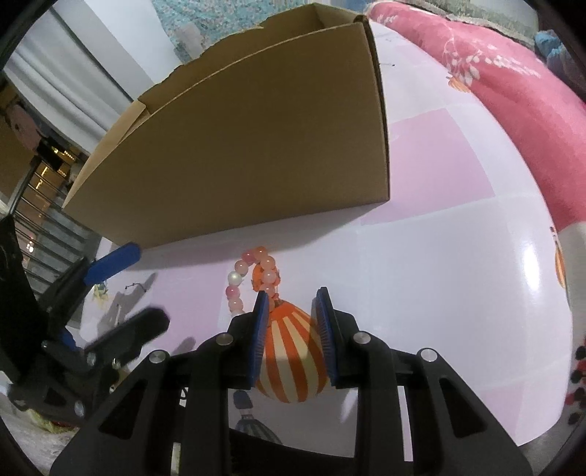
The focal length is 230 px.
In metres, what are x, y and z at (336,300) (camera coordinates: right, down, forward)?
(0.026, 0.034, 0.125)

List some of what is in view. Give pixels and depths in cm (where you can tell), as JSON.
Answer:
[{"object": "pink quilt", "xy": [513, 95]}, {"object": "open cardboard box", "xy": [238, 147], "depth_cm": 9.9}]

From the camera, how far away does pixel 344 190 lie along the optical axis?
12.9 cm

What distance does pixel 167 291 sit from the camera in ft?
0.60

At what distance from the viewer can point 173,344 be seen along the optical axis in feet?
0.51

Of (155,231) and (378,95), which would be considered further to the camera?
(155,231)

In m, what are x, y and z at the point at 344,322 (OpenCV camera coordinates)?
(0.023, 0.035, 0.092)

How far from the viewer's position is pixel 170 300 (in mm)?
176

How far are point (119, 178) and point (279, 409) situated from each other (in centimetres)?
17.5

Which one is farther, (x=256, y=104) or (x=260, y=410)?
(x=260, y=410)

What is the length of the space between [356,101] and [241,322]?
0.347ft

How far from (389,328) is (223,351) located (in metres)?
0.08

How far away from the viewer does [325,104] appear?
77 millimetres

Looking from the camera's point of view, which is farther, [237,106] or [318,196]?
[318,196]

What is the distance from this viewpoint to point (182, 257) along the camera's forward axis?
0.625 ft

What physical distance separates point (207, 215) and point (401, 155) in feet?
0.49

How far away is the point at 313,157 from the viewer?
10.6cm

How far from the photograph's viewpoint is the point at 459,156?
11.5 cm
